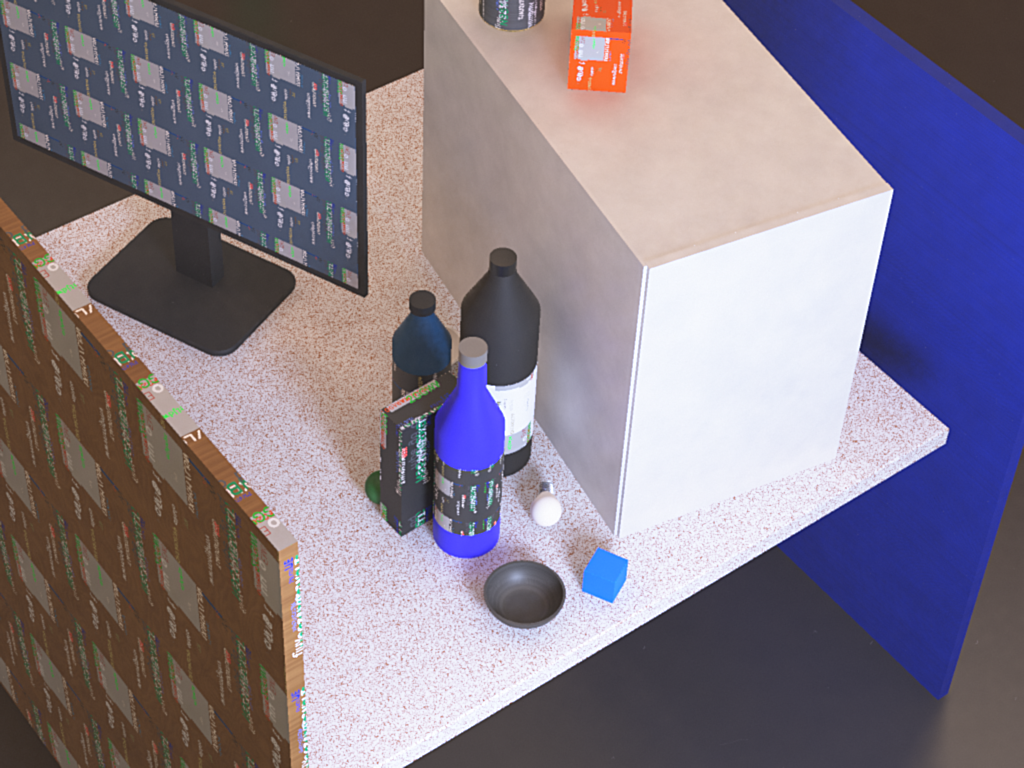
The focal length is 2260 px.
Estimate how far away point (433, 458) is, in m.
2.496
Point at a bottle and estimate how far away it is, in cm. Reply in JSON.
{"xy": [509, 346], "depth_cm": 246.1}
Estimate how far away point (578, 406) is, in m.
2.541
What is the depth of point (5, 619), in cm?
298.1
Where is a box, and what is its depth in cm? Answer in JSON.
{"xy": [600, 45], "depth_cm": 239.9}
